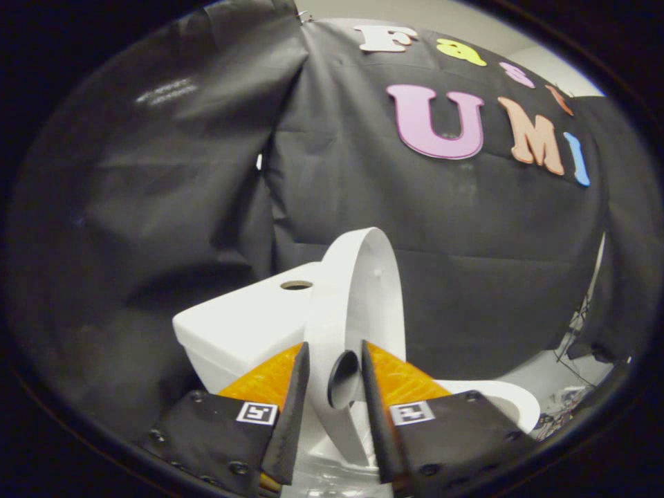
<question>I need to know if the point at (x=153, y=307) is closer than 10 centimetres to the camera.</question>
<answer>No</answer>
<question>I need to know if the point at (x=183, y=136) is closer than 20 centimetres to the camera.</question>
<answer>No</answer>
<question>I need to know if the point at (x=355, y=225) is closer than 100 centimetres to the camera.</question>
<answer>Yes</answer>
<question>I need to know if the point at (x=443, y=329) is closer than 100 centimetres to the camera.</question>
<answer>Yes</answer>
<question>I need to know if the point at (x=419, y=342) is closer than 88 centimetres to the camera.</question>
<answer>Yes</answer>
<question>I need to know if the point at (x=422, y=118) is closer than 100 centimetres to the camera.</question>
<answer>Yes</answer>
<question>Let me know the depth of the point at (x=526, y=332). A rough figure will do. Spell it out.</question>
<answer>Fifty-eight centimetres</answer>
